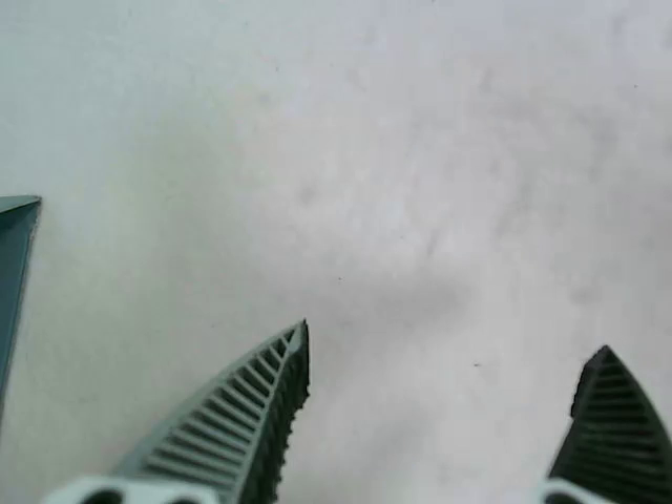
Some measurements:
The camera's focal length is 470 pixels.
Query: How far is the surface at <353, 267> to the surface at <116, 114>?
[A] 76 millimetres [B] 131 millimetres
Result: B
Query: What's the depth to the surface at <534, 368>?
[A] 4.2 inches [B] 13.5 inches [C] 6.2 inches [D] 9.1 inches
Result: C
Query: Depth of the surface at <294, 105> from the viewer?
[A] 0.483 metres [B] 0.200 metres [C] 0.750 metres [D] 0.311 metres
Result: B
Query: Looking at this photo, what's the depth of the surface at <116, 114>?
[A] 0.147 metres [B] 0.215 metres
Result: B
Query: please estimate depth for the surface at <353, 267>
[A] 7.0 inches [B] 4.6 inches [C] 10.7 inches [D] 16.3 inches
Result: A
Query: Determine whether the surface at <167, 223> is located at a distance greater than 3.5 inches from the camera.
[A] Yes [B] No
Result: A
